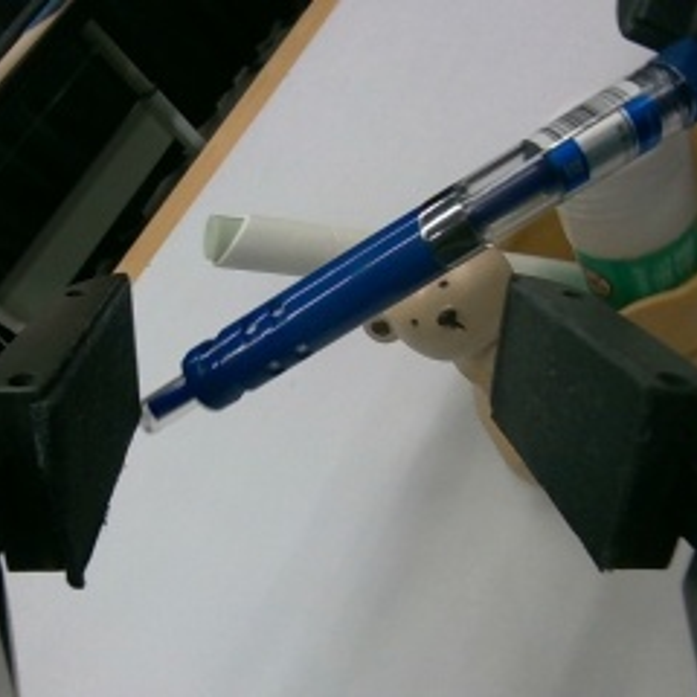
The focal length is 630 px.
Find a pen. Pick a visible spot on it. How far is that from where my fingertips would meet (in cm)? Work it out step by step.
Where the fingertips would meet: pixel (300, 321), depth ≈ 10.8 cm
Pen: pixel (695, 79), depth ≈ 9.0 cm
Ahead = object depth − fingertip depth = 9.0 − 10.8 = -1.8 cm
Right of the fingertips ≈ 5.6 cm
Down from the fingertips ≈ -3.4 cm
Straight-line distance = √(ahead² + right² + down²) = √((-1.8)² + 5.6² + (-3.4)²) = 6.8 cm
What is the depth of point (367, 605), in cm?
21.2
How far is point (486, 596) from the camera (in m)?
0.19
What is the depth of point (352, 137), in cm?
39.5
